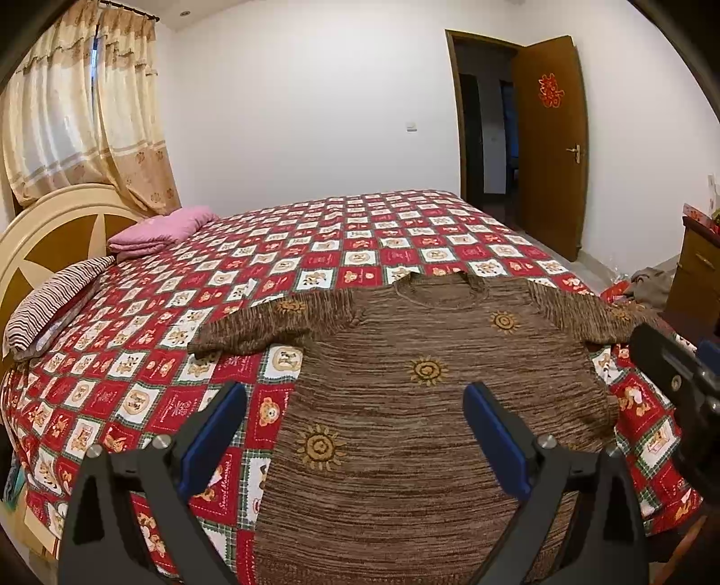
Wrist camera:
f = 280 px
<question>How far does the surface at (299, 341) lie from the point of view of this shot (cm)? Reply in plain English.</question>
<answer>The camera's distance to the surface at (299, 341) comes out to 38.6 centimetres.</answer>
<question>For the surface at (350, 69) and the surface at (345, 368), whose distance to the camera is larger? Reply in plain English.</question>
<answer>Of the surface at (350, 69) and the surface at (345, 368), the more distant from the viewpoint is the surface at (350, 69).</answer>
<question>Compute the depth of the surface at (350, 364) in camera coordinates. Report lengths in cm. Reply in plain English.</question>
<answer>From where the picture was taken, the surface at (350, 364) is about 34.6 centimetres away.</answer>
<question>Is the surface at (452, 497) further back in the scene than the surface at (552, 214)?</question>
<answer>No.</answer>
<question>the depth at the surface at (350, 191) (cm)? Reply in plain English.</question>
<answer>The camera is separated from the surface at (350, 191) by 216.7 centimetres.</answer>
